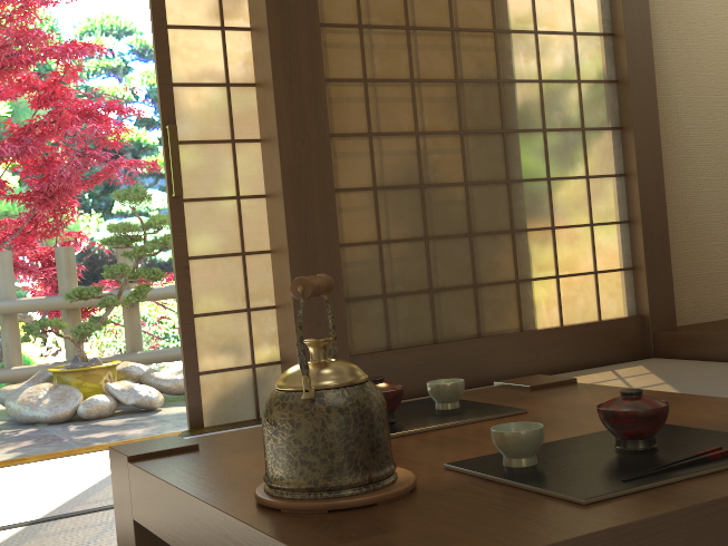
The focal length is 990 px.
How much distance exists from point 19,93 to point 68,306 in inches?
96.5

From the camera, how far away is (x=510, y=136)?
4.95 metres

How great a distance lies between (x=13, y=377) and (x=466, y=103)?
3.41 metres

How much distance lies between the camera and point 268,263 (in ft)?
14.5

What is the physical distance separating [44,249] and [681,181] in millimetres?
4784

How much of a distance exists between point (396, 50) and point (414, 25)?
17cm

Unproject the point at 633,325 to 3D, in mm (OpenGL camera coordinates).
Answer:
(1420, -279, -5242)

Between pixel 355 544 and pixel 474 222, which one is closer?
pixel 355 544

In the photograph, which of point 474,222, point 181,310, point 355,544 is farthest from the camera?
point 474,222

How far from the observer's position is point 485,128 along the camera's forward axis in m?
4.88

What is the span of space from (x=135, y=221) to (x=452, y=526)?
9.60 m

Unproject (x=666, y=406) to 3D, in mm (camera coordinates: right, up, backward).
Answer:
(421, -186, -1389)

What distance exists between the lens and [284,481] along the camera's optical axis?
4.16ft

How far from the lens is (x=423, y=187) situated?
4.69 m

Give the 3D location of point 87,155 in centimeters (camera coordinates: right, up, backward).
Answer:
(-193, 82, -686)

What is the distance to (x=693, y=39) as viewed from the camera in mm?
5560

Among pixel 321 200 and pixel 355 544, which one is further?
pixel 321 200

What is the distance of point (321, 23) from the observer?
4.45 meters

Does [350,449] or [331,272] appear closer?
[350,449]

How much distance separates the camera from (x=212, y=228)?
4.30 m

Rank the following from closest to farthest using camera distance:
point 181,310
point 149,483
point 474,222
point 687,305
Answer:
point 149,483 → point 181,310 → point 474,222 → point 687,305

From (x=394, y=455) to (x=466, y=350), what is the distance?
10.5ft

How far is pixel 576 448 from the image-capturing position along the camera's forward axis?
145 cm
